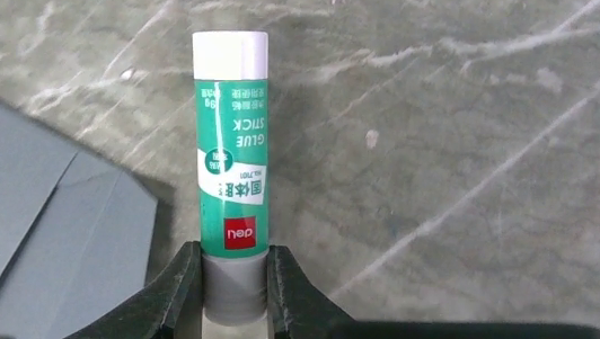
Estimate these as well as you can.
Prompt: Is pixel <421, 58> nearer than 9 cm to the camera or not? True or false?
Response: false

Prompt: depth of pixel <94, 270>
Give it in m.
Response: 0.164 m

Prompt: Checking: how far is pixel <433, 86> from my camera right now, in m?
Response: 0.154 m

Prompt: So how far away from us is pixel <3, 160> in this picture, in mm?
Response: 156 mm

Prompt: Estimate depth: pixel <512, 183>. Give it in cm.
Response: 16.0 cm

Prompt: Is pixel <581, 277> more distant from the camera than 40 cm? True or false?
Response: false

